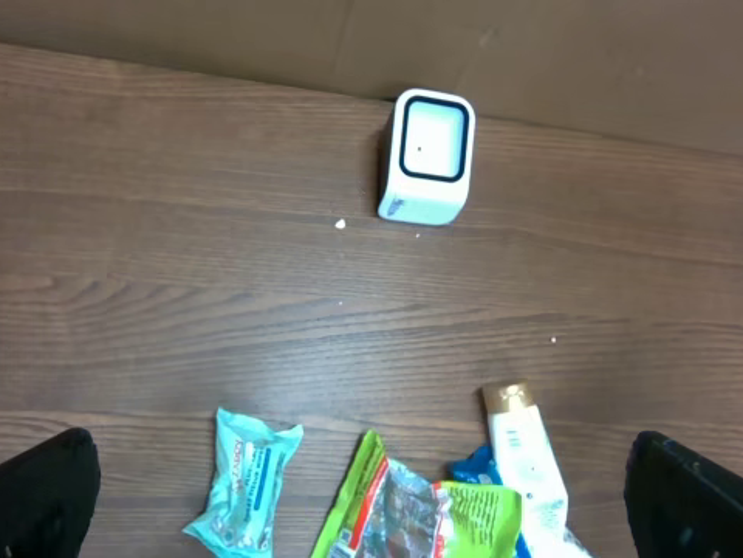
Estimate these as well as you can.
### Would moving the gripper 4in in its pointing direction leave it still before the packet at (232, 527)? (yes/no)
yes

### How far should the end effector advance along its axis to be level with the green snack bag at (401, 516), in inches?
9.3in

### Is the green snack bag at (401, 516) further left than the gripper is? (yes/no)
no

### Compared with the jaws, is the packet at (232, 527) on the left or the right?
left

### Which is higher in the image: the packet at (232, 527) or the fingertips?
the fingertips

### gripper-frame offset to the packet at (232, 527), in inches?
left 4.0in, down 11.5in and forward 8.3in

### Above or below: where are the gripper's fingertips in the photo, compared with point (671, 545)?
above

